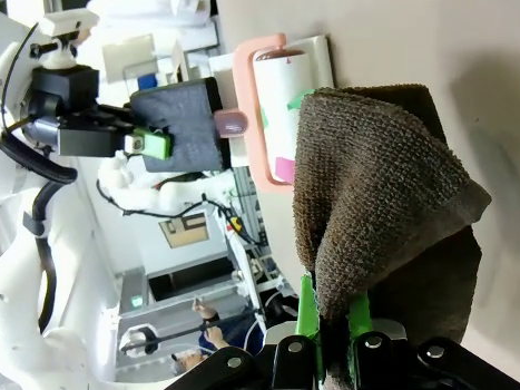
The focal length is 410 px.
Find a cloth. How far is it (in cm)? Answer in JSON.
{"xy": [391, 204], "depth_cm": 12.7}
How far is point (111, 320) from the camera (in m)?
4.632
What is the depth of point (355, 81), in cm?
30.7
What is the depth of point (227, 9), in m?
0.665
